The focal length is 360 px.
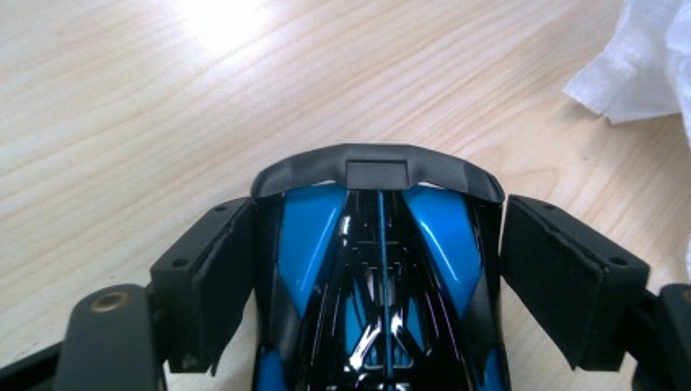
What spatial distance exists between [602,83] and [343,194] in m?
0.131

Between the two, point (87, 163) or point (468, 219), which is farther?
point (87, 163)

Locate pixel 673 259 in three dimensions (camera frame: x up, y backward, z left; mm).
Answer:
(-23, -127, -119)

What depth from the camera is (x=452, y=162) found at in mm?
87

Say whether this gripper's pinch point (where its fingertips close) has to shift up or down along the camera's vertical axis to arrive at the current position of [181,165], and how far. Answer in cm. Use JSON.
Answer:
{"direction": "up", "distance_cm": 1.9}

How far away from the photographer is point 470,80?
0.159m

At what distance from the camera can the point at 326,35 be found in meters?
0.167

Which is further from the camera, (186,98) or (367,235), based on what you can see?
(186,98)

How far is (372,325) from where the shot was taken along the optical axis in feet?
0.247

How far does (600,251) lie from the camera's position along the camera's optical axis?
0.066m

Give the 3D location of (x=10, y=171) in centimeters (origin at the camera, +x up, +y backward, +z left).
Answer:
(0.9, -12.7, 12.1)

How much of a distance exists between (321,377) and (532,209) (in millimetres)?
61

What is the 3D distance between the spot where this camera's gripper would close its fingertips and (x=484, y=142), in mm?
64

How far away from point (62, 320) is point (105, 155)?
0.059m

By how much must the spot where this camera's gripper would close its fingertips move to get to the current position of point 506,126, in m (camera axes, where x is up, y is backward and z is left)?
(0.037, -0.036, -0.058)

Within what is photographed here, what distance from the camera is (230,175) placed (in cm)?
13.1

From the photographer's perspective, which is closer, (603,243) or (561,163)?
(603,243)

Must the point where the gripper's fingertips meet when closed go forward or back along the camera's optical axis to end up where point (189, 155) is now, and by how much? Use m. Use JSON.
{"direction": "forward", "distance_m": 0.020}

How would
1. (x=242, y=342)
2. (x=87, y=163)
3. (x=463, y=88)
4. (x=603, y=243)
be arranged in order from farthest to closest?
1. (x=463, y=88)
2. (x=87, y=163)
3. (x=242, y=342)
4. (x=603, y=243)

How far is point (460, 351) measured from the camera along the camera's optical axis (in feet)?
0.242

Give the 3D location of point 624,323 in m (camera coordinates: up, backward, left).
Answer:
(-0.023, -0.063, -0.050)

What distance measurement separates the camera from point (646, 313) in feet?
0.197

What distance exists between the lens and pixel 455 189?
8.4 cm

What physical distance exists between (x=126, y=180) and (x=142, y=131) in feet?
0.071

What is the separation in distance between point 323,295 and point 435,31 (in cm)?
14.8

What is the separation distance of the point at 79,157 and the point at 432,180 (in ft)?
0.424

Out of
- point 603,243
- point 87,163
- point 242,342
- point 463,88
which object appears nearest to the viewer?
point 603,243
